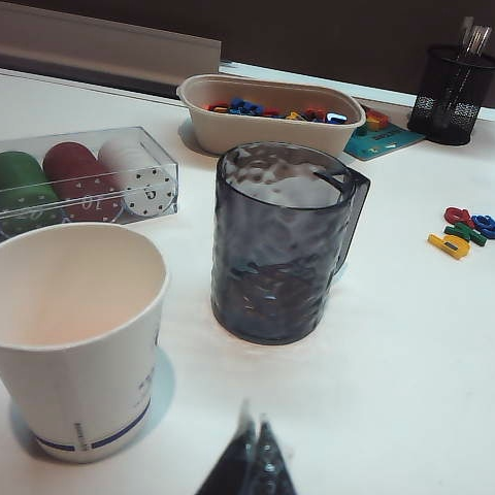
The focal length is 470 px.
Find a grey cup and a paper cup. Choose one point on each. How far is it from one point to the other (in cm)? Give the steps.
Grey cup: pixel (281, 242), depth ≈ 23.3 cm
Paper cup: pixel (67, 334), depth ≈ 22.7 cm
Difference in the image plane ≈ 11.2 cm
Depth difference = 23.3 - 22.7 = 0.6 cm
Distance = sqrt(difference in the image plane^2 + depth difference^2) = sqrt(11.2^2 + 0.6^2) = 11.2 cm
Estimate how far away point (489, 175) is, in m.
0.53
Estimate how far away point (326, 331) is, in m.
0.30
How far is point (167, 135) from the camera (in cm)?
49.0
